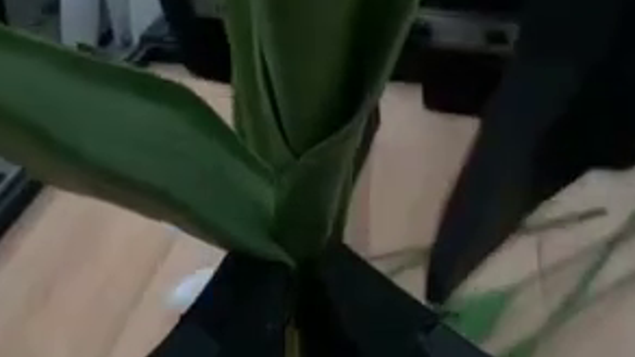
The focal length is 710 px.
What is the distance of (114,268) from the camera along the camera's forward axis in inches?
19.33

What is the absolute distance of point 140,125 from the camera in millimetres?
97

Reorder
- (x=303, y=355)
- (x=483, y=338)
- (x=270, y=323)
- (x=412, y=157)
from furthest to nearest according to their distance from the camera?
(x=412, y=157), (x=483, y=338), (x=303, y=355), (x=270, y=323)

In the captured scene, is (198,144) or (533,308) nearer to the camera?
(198,144)

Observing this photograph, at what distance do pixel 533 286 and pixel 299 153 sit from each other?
0.421 meters

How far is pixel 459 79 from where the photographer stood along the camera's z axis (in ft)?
0.662

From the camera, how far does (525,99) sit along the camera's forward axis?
164mm

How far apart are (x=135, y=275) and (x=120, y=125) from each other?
40.9 centimetres

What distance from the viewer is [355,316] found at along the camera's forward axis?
0.254 ft

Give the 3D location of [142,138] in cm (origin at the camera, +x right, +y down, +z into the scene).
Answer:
(-2.5, -0.6, 9.6)

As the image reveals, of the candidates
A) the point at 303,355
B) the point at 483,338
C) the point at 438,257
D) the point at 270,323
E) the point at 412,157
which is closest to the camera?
the point at 270,323

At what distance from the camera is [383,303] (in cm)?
8.0

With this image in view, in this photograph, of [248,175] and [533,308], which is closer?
[248,175]

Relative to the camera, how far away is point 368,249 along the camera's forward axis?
0.514 metres

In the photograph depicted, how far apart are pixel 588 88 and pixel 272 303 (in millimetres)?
115

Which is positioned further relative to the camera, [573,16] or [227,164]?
[573,16]

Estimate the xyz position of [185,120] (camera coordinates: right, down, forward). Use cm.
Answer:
(-1.9, -0.8, 9.8)

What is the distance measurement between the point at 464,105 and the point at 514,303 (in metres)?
0.295

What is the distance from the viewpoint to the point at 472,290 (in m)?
0.480

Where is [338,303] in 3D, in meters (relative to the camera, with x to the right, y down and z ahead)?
(0.002, 0.014, 0.081)

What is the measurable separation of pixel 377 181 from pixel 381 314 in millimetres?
503

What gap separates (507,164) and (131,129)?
90 mm

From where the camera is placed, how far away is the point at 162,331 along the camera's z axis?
1.462ft
